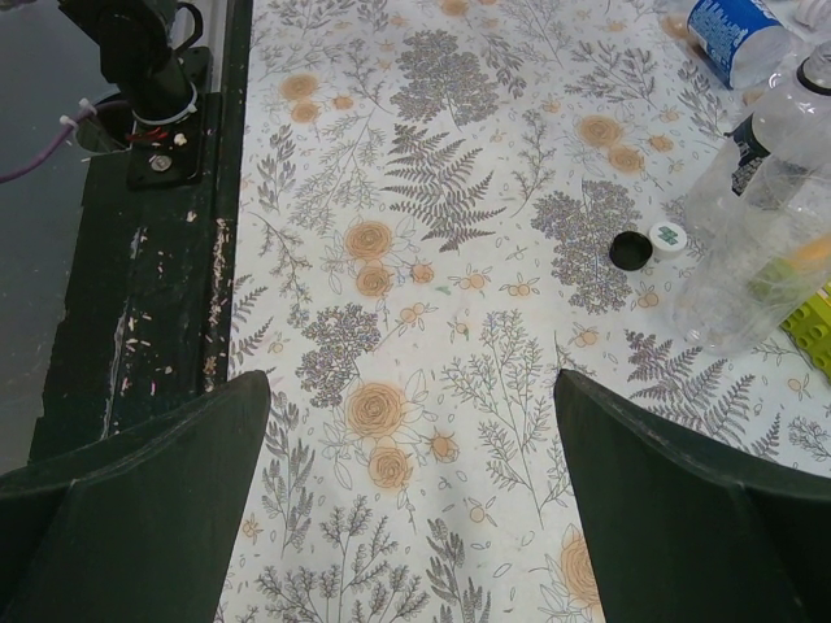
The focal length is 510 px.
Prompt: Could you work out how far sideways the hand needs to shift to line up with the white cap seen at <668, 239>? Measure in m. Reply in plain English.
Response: The horizontal offset in the image from the tool tip to the white cap seen at <668, 239> is 0.196 m right.

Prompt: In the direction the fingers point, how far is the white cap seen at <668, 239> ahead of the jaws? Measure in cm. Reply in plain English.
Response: Along the tool axis, the white cap seen at <668, 239> sits beyond the tool tip by 21.9 cm.

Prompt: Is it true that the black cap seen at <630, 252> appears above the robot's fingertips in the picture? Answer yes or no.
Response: Yes.

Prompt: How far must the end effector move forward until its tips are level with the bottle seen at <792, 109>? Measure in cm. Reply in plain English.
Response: Depth-wise, along the approach, the bottle seen at <792, 109> lies in front of the fingers by 20.2 cm.

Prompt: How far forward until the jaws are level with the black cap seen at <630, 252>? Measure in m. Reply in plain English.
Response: The forward distance from the fingertips along the tool axis to the black cap seen at <630, 252> is 0.214 m.

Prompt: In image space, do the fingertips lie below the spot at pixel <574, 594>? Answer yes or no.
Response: No.

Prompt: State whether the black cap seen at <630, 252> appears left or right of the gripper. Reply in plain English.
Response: To bring the tool in line with the black cap seen at <630, 252>, nudge it right.

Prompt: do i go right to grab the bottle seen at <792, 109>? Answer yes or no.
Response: yes

